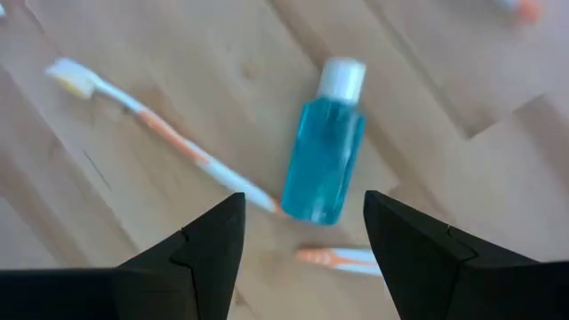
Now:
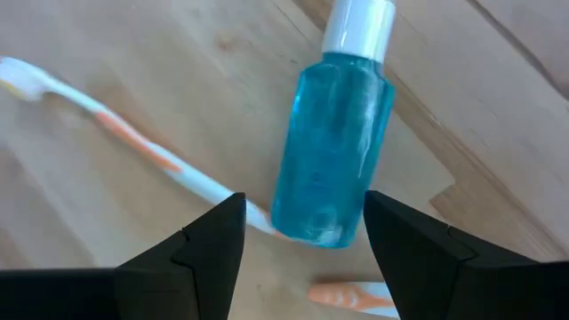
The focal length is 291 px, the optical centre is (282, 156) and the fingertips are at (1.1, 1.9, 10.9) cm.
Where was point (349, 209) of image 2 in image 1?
[336, 200]
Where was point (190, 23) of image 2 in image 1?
[223, 56]
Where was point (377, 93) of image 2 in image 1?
[354, 123]
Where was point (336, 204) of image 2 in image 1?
[326, 196]
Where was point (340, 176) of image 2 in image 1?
[329, 178]
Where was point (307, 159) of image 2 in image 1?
[307, 163]
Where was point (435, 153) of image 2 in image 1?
[388, 163]
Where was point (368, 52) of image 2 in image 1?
[348, 96]
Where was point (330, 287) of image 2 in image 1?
[312, 251]
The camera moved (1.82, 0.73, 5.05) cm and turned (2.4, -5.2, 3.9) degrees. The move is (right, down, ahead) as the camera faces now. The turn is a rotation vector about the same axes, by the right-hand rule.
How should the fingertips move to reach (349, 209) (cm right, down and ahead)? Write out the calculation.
Match in image 1: (336, 200)
Lens distortion: small, but the point shifts too little to triangulate reliably
Depth by eye: about 10.6 cm
Right of the camera = (x - centre x) * depth / focal length = (349 - 282) * 10.6 / 291 = 2.4 cm
Down from the camera = (y - centre y) * depth / focal length = (209 - 156) * 10.6 / 291 = 1.9 cm
Offset = (right, down, depth) - fingertips = (2.4, 1.9, 10.6) - (1.1, 1.9, 10.9) = (1.3, 0.0, -0.3) cm
Would the fingertips close on that exact spot? yes
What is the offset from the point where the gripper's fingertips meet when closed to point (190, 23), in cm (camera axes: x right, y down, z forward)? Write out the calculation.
Match in image 1: (223, 56)
Lens distortion: small
With the camera's turn undone = (223, 56) rotated by (-2.4, 5.2, -3.9) degrees = (245, 74)
Disparity in x = 245 - 190 = 55 px
Pixels from centre = 245 - 282 = -37 px
Depth = (focal length * move right - pixels from centre * move ahead) / disparity = (291 * 1.82 - (-37) * 5.05) / 55 = (529.62 - (-186.85)) / 55 = 716.47 / 55 = 13.0 cm
Right of the camera = (x - centre x) * depth / focal length = (190 - 282) * 13.0 / 291 = -4.1 cm
Down from the camera = (y - centre y) * depth / focal length = (23 - 156) * 13.0 / 291 = -5.9 cm
Offset = (right, down, depth) - fingertips = (-4.1, -5.9, 13.0) - (1.1, 1.9, 10.9) = (-5.2, -7.8, 2.1) cm
Would the fingertips close on that exact spot? no
